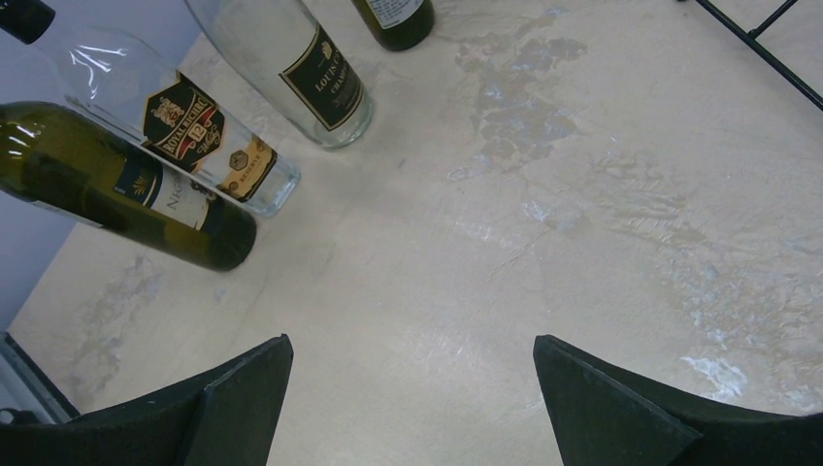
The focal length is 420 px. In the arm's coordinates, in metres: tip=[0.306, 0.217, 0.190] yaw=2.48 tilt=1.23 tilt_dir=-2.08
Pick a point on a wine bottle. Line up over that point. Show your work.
Wine bottle: at (73, 169)
Going straight down, the gripper lands at: (515, 393)
Gap right in the picture ≈ -0.259 m
Gap up in the picture ≈ 0.144 m
Picture right, in the arm's axes = (cos(yaw), sin(yaw)) = (cos(2.48), sin(2.48)) = (-0.789, 0.614)
Picture up, in the arm's axes = (-sin(yaw), cos(yaw)) = (-0.614, -0.789)
Move = gap right × picture right + gap up × picture up = -0.259 × (-0.789, 0.614) + 0.144 × (-0.614, -0.789) = (0.116, -0.273) m
Goal = tip + move = (0.306, 0.217) + (0.116, -0.273) = (0.422, -0.056) m
Distance to move = √(0.116² + (-0.273)²) = 0.297 m
Already lined up (within 0.02 m)? 0.297 ≥ 0.02, so no
